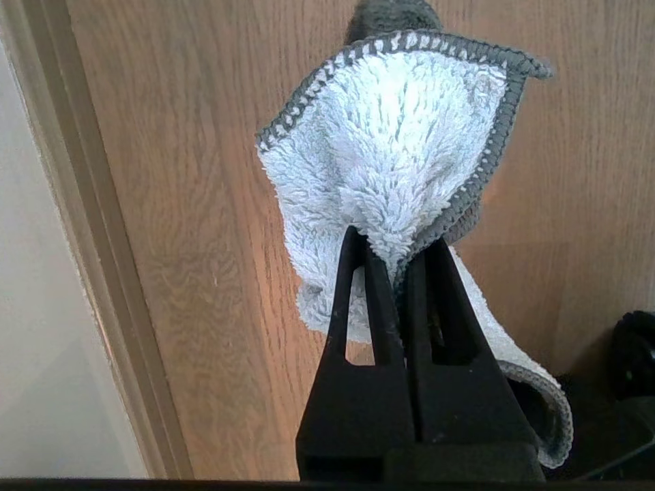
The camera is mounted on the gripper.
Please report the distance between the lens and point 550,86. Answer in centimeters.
43.0
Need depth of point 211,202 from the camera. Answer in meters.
0.493
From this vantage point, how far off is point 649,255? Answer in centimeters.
49.3
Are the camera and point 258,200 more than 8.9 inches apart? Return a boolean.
True
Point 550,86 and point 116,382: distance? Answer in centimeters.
55.5
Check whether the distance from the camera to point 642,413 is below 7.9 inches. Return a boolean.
False
